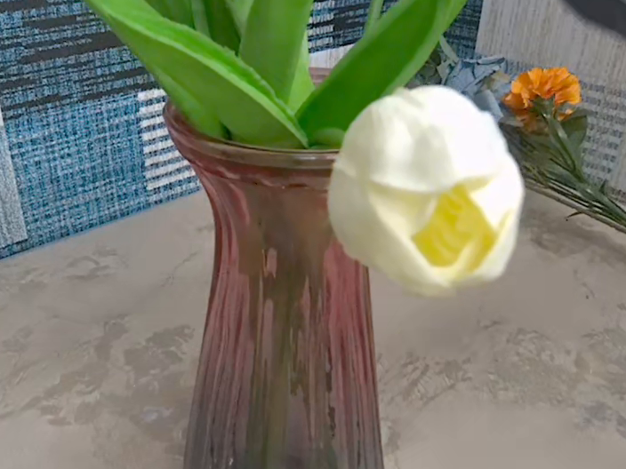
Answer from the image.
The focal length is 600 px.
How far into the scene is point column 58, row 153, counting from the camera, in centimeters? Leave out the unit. 56.7
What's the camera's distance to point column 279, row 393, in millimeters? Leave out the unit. 240
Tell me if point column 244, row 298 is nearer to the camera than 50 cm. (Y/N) Y
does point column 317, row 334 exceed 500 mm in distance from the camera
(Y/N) N
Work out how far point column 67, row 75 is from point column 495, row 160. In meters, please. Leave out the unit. 0.534
